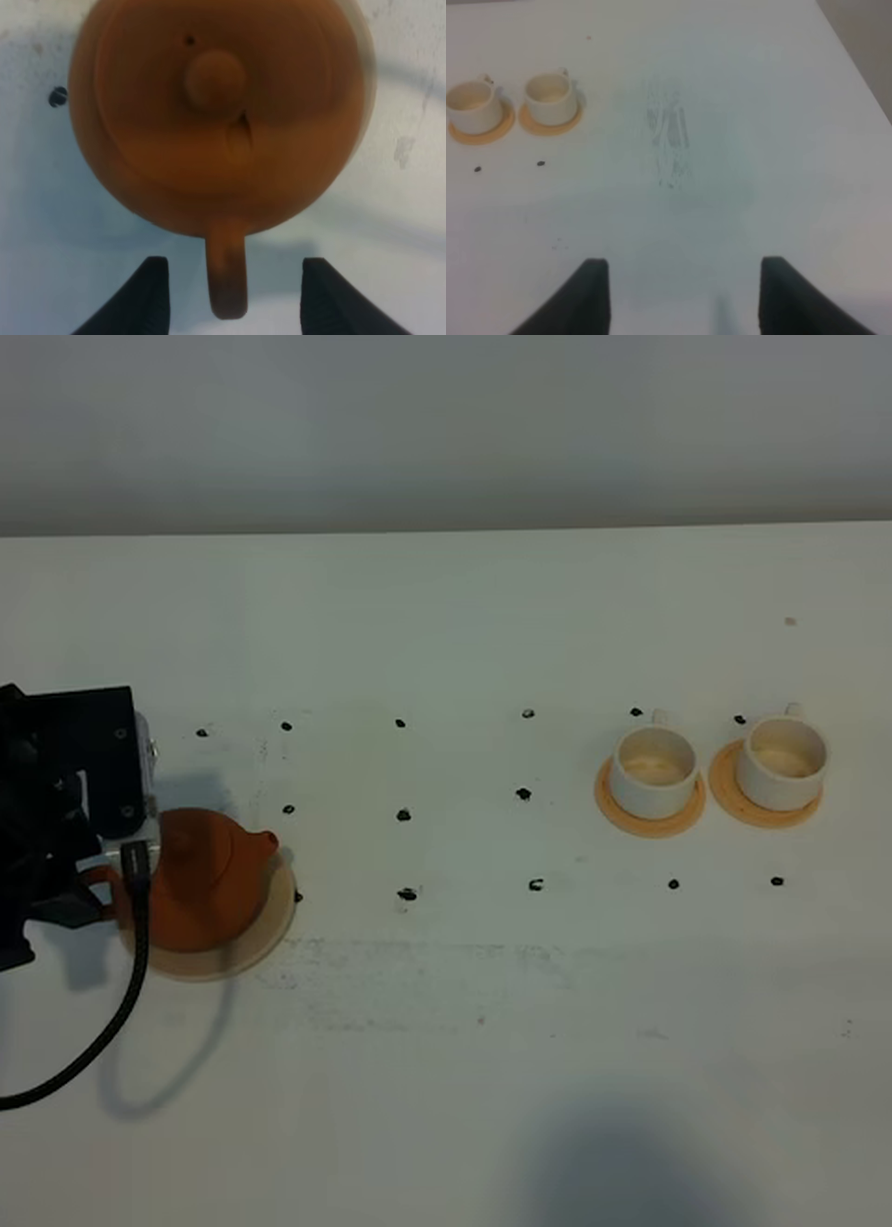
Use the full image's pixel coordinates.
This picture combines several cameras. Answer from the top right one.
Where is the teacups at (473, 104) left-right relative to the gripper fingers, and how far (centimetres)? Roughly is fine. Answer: Left: 13 cm
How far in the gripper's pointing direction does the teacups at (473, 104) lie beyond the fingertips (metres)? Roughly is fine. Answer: 0.13 m
